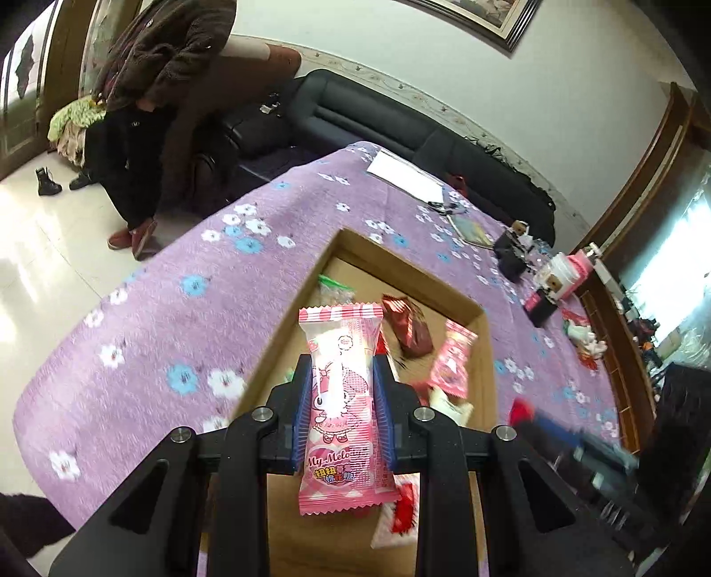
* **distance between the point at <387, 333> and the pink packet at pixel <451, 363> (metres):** 0.073
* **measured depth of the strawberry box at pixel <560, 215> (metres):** no strawberry box in view
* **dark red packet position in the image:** <407, 326>
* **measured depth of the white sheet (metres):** 0.588
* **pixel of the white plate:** not in view
